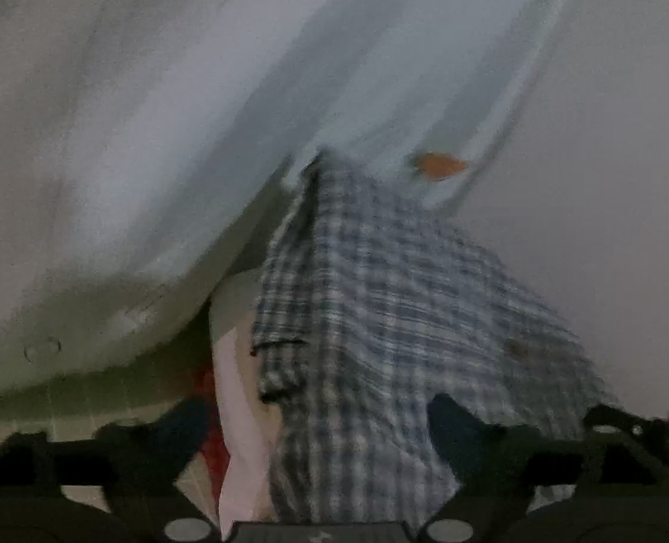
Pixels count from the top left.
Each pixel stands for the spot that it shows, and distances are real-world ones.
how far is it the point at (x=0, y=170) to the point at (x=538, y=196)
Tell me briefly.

About 0.436 m, straight-line.

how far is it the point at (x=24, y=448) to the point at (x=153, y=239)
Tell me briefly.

~0.250 m

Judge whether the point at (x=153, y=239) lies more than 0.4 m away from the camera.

no

